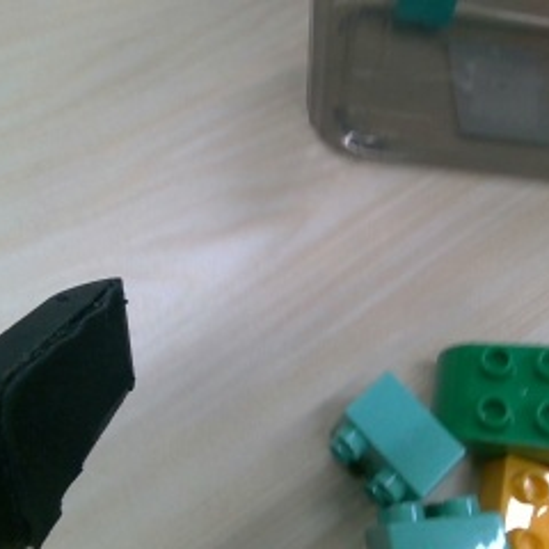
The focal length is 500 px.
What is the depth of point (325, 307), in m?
0.192
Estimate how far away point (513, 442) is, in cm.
14.3
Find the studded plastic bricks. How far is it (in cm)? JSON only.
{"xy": [511, 396], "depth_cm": 14.8}
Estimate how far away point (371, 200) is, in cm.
21.9
